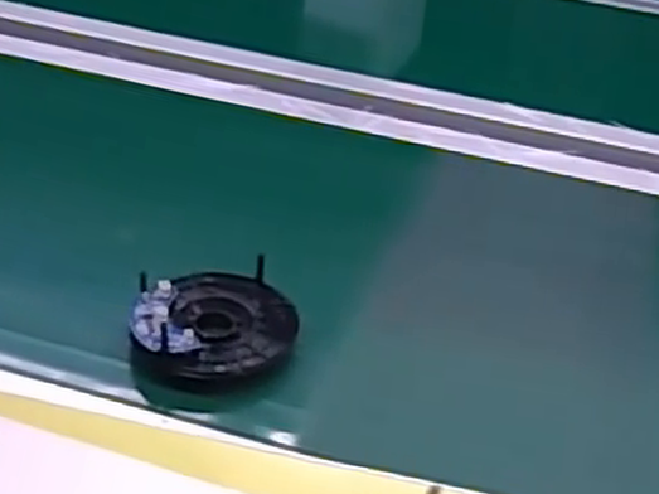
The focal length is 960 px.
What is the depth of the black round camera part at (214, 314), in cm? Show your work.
Edge pixels: (128, 325), (299, 325)
True size ≈ 10.8 cm
Size in pixels = 299 - 128 = 171 px
Distance from the camera = focal length × true size / size in pixels = 960 × 10.8 / 171 = 60.6 cm
